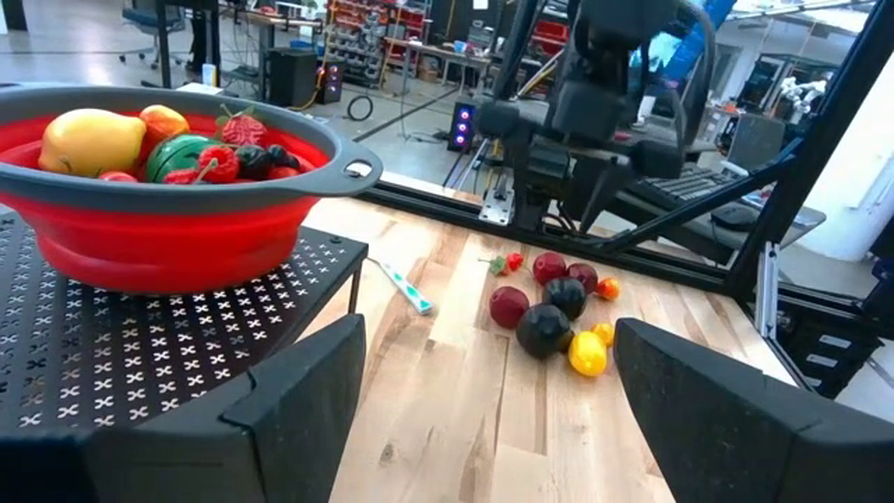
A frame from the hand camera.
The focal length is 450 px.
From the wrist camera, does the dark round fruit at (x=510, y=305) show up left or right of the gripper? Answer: right
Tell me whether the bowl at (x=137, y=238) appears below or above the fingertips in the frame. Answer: above
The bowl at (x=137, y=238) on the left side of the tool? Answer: yes
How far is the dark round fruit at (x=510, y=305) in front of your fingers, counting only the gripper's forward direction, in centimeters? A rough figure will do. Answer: 30
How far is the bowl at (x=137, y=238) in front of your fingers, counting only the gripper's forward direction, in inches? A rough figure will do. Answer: 4
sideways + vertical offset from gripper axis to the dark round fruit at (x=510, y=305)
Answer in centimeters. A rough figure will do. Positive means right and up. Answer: (5, -14)
